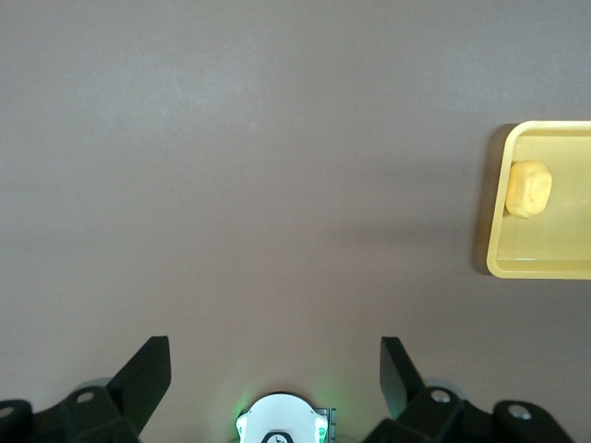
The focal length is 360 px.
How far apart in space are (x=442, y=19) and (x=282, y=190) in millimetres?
353

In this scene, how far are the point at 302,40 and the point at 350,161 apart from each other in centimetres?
19.9

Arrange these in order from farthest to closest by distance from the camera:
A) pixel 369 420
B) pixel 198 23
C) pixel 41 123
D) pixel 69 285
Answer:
pixel 369 420, pixel 69 285, pixel 41 123, pixel 198 23

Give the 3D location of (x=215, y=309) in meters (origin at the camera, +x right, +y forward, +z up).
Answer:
(-0.154, 0.667, -0.157)

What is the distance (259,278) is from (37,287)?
42.7 cm

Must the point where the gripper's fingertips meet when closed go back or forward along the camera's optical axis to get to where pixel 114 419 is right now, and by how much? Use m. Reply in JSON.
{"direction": "back", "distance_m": 0.072}

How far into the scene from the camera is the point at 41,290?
67.4 cm

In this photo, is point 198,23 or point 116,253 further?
point 116,253

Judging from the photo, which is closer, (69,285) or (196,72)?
(196,72)

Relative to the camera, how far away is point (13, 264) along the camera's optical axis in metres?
0.66

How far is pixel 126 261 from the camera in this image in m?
0.65

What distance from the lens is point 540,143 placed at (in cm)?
56.2

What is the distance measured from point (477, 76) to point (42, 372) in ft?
3.19

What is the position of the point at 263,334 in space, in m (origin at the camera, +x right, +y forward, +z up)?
(-0.065, 0.676, -0.206)

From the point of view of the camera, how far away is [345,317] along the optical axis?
659 millimetres

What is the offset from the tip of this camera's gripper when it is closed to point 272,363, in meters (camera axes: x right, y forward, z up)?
(-0.039, 0.527, -0.205)

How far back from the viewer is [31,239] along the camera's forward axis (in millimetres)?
647

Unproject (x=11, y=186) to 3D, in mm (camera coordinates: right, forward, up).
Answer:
(-503, 622, 68)

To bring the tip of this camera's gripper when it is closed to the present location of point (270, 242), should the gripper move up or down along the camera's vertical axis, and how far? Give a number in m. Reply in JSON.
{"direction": "up", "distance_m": 0.033}

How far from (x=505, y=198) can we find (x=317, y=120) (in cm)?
32.9

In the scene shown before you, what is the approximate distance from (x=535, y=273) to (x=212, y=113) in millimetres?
601

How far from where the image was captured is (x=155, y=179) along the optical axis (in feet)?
1.99

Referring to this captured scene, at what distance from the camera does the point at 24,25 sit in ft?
1.81

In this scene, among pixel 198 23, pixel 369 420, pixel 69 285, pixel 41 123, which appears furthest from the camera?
pixel 369 420

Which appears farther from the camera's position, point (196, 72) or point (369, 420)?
point (369, 420)

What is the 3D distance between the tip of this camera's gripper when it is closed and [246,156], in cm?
46.7

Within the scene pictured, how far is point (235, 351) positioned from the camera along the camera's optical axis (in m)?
0.69
